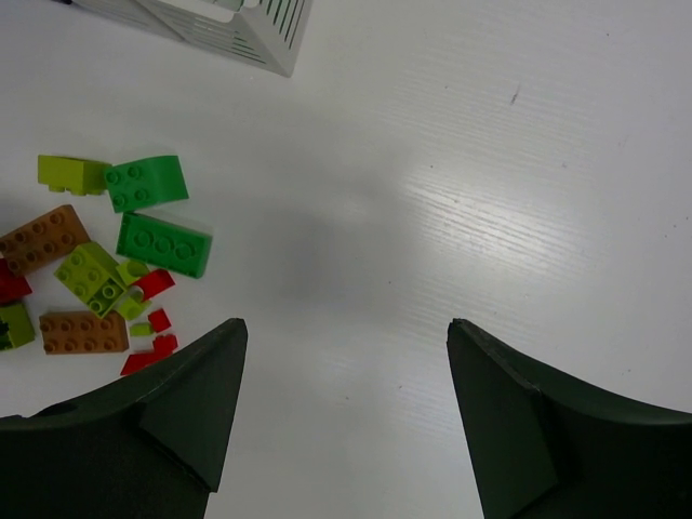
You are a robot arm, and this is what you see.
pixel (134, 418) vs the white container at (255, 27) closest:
pixel (134, 418)
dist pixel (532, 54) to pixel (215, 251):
25.8 centimetres
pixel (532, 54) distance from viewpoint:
27.8 centimetres
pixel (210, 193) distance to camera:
30.8 centimetres
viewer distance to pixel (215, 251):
31.5 centimetres
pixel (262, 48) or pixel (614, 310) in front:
pixel (262, 48)
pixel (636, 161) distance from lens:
28.4 centimetres
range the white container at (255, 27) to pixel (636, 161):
25.6 centimetres
